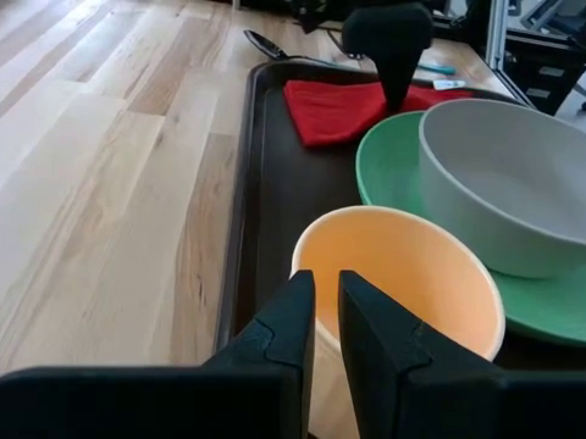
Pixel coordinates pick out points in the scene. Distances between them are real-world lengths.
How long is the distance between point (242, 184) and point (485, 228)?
17.5cm

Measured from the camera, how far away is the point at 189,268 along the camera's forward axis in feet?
0.856

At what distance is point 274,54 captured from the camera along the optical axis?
0.525 metres

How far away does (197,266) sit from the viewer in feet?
0.865

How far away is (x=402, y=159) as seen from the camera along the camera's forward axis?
36.6cm

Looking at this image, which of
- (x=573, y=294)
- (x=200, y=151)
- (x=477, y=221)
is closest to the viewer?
(x=477, y=221)

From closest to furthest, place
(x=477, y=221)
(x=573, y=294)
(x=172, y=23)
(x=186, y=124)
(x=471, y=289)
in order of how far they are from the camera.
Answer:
1. (x=471, y=289)
2. (x=477, y=221)
3. (x=573, y=294)
4. (x=186, y=124)
5. (x=172, y=23)

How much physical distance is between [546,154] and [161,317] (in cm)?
33.4

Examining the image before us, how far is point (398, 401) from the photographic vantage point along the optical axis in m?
0.065

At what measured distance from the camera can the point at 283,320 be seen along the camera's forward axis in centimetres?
7.6

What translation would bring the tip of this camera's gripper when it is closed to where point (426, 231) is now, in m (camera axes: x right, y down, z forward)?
(0.053, -0.014, 0.077)

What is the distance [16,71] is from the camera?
410 millimetres

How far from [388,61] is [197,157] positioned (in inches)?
7.59

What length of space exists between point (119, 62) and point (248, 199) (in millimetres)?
278

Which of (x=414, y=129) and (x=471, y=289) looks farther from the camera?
(x=414, y=129)

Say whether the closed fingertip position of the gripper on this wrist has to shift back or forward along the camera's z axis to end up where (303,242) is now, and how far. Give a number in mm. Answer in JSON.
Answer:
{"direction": "forward", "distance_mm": 53}

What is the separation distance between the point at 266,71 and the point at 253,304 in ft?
1.006

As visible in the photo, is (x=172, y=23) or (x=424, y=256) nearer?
(x=424, y=256)

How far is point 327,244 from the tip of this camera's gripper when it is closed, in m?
0.071

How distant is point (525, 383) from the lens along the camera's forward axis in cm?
3.5

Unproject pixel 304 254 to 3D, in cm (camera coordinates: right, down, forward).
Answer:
(0.5, 1.5, 16.4)

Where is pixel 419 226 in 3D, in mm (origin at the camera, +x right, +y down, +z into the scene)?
(60, 3, 187)

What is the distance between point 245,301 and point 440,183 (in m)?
0.147

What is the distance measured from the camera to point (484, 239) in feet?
0.828

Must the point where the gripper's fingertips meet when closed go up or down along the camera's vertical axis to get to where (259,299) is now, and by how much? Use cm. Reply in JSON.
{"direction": "down", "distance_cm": 3.1}

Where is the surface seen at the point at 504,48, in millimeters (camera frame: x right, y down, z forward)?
(381, -308, 706)

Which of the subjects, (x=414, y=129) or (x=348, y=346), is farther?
(x=414, y=129)
